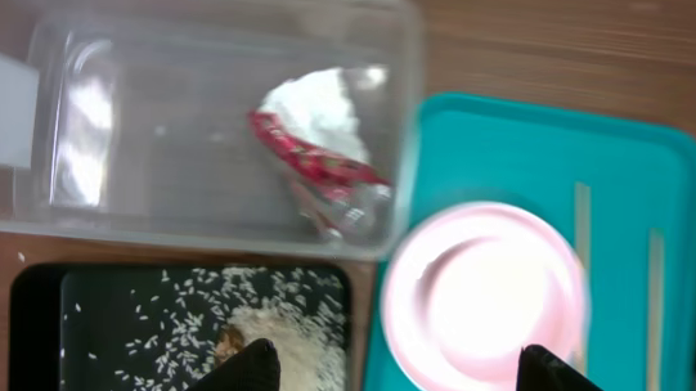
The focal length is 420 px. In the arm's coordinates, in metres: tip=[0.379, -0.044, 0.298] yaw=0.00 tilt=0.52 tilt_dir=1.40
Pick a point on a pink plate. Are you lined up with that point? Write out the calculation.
Pink plate: at (485, 291)
Where the gripper would land: (366, 267)
Gap right in the image ≈ 0.109 m
Gap up in the image ≈ -0.020 m
Image right, in the arm's axes = (cos(yaw), sin(yaw)) = (cos(0.00), sin(0.00)) = (1.000, 0.000)
Image up, in the arm's axes = (-sin(yaw), cos(yaw)) = (0.000, 1.000)
Move = gap right × image right + gap up × image up = 0.109 × (1.000, 0.000) + (-0.020) × (0.000, 1.000) = (0.109, -0.020) m
Goal = tip + move = (0.379, -0.044) + (0.109, -0.020) = (0.488, -0.064) m
Length of the move = √(0.109² + (-0.020)²) = 0.111 m
Lined up (within 0.02 m)? 0.111 ≥ 0.02, so no
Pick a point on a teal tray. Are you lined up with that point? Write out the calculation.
Teal tray: at (508, 152)
Where the gripper would land: (366, 267)
Gap right in the image ≈ 0.134 m
Gap up in the image ≈ 0.111 m
Image right, in the arm's axes = (cos(yaw), sin(yaw)) = (cos(0.00), sin(0.00)) = (1.000, 0.000)
Image up, in the arm's axes = (-sin(yaw), cos(yaw)) = (0.000, 1.000)
Move = gap right × image right + gap up × image up = 0.134 × (1.000, 0.000) + 0.111 × (0.000, 1.000) = (0.134, 0.111) m
Goal = tip + move = (0.379, -0.044) + (0.134, 0.111) = (0.513, 0.067) m
Length of the move = √(0.134² + 0.111²) = 0.174 m
Lined up (within 0.02 m)? 0.174 ≥ 0.02, so no
